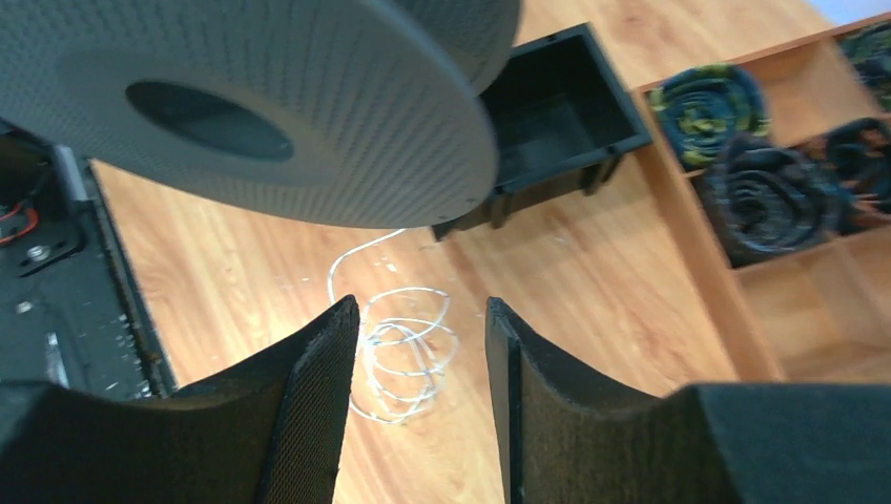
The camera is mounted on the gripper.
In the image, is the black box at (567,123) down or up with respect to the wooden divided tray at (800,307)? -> up
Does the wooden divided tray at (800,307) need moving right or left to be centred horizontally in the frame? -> left
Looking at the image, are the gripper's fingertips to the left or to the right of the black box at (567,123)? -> left
